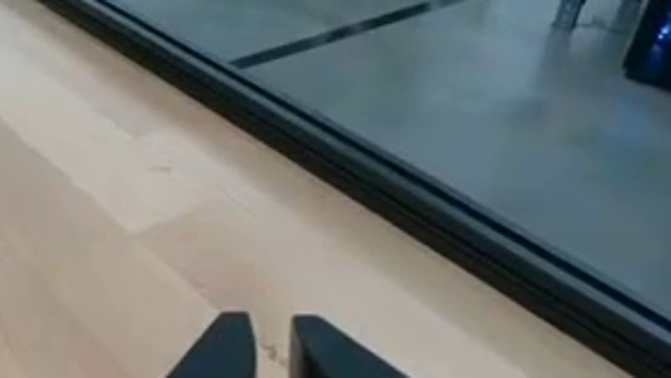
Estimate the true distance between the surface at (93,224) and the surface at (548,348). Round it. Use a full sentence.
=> Taking depth into account, the surface at (93,224) and the surface at (548,348) are 0.2 m apart.
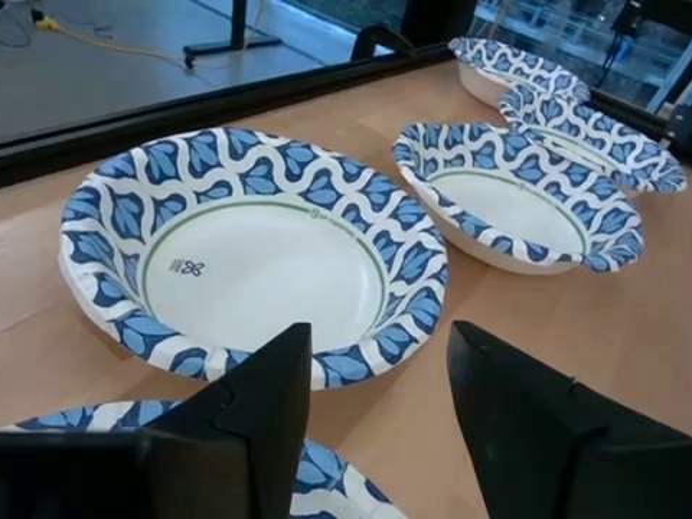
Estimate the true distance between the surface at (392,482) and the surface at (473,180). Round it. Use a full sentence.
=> Taking depth into account, the surface at (392,482) and the surface at (473,180) are 0.3 m apart.
